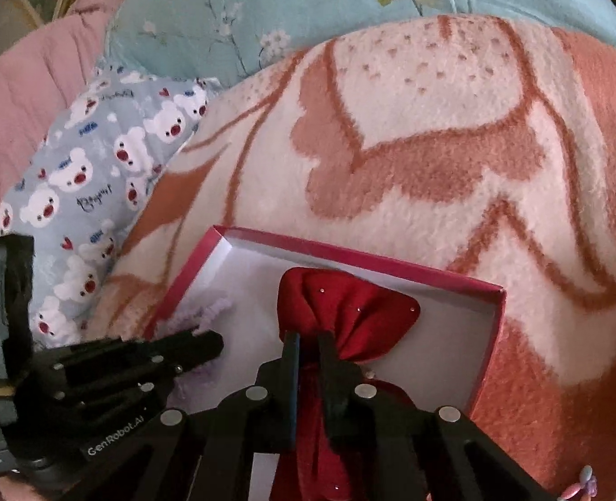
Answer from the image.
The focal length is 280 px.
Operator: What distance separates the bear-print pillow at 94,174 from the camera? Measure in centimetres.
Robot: 30 centimeters.
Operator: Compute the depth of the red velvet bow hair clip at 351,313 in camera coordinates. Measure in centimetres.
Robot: 14 centimeters.
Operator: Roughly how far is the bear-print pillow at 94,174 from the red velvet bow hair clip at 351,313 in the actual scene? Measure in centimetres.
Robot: 39 centimeters.
